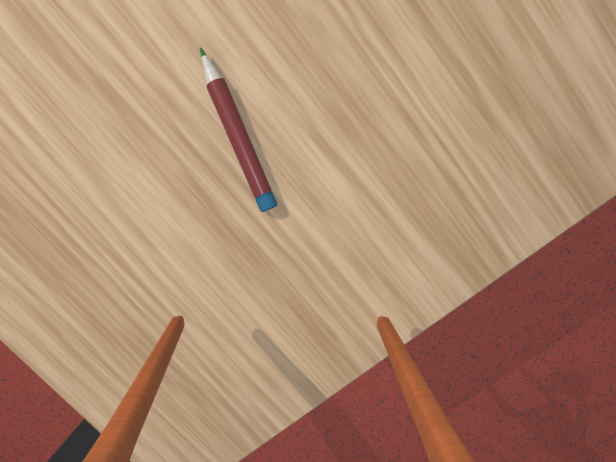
<question>Camera-to-marker seen at (238, 136) range?</question>
<answer>approx. 15.4 cm</answer>
<question>Camera-to-spot at (72, 450) range?</question>
<answer>approx. 31.6 cm</answer>
<question>Camera-to-spot at (600, 228) range?</question>
<answer>approx. 119.8 cm</answer>
<question>Camera-to-spot at (206, 324) range?</question>
<answer>approx. 18.4 cm</answer>
<question>Camera-to-spot at (373, 59) range?</question>
<answer>approx. 16.3 cm</answer>
<question>Camera-to-spot at (410, 333) range?</question>
<answer>approx. 19.4 cm</answer>
<question>Can you estimate how far the spot at (72, 450) is from the marker seen at (238, 136)?</question>
<answer>approx. 42.8 cm</answer>
<question>Please determine how far apart the spot at (206, 324) and the spot at (373, 59) are.</question>
<answer>approx. 19.0 cm</answer>
